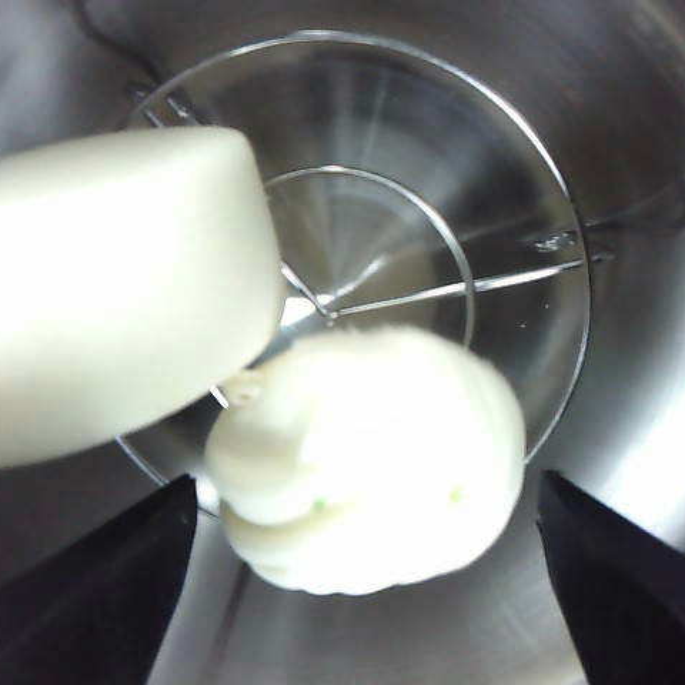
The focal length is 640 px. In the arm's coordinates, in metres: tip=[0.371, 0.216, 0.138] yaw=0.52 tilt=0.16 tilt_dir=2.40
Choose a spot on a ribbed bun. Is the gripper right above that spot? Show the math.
Ribbed bun: pixel (370, 455)
Where the gripper would land: (372, 495)
Offset right in the image ≈ -0.001 m
Offset up in the image ≈ 0.011 m
Image right, in the arm's axes = (cos(yaw), sin(yaw)) = (cos(0.52), sin(0.52)) = (0.868, 0.497)
Image up, in the arm's axes = (-sin(yaw), cos(yaw)) = (-0.497, 0.868)
Move = offset right * image right + offset up * image up = -0.001 * (0.868, 0.497) + 0.011 * (-0.497, 0.868) = (-0.006, 0.009) m
Target = tip + move = (0.371, 0.216) + (-0.006, 0.009) = (0.365, 0.225) m
Distance to move = sqrt((-0.006)^2 + 0.009^2) = 0.011 m
Lined up (within 0.02 m)? 0.011 < 0.02, so yes
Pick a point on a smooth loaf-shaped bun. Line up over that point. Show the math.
Smooth loaf-shaped bun: pixel (72, 314)
Where the gripper would land: (372, 495)
Offset right in the image ≈ -0.041 m
Offset up in the image ≈ 0.039 m
Image right, in the arm's axes = (cos(yaw), sin(yaw)) = (cos(0.52), sin(0.52)) = (0.868, 0.497)
Image up, in the arm's axes = (-sin(yaw), cos(yaw)) = (-0.497, 0.868)
Move = offset right * image right + offset up * image up = -0.041 * (0.868, 0.497) + 0.039 * (-0.497, 0.868) = (-0.055, 0.013) m
Target = tip + move = (0.371, 0.216) + (-0.055, 0.013) = (0.316, 0.229) m
Distance to move = sqrt((-0.055)^2 + 0.013^2) = 0.057 m
Lined up already (within 0.02 m)? 0.057 >= 0.02, so no
